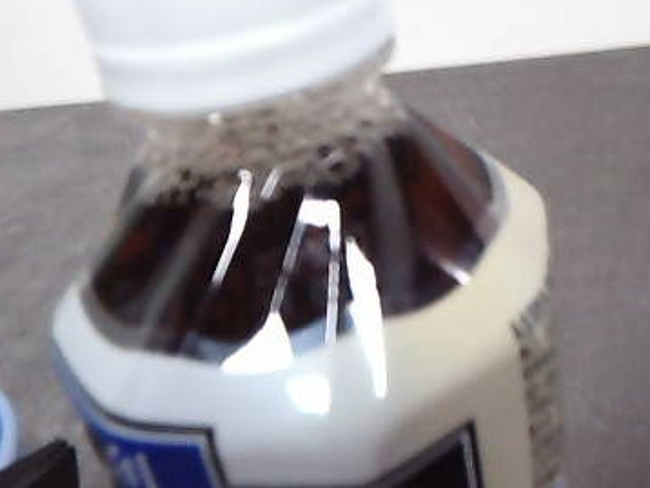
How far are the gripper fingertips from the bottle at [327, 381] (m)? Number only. 0.044
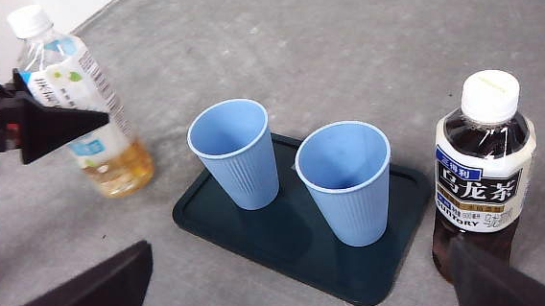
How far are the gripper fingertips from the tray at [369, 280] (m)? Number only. 0.298
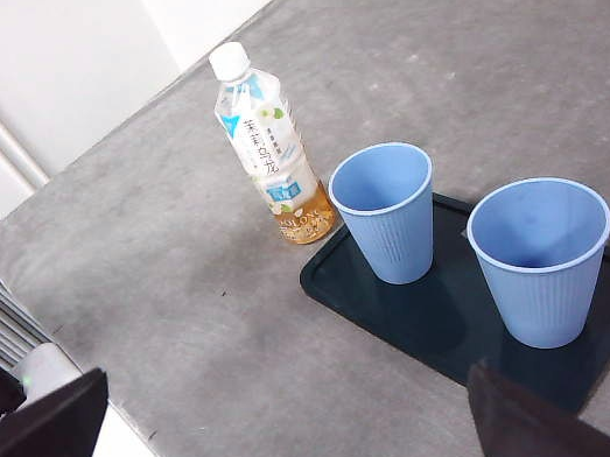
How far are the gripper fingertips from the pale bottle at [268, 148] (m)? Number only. 0.356
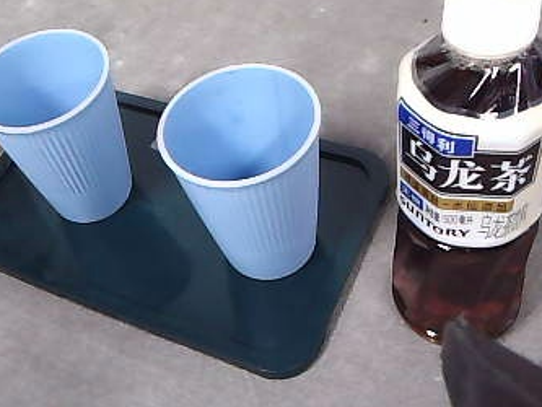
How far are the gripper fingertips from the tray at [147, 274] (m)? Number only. 0.324
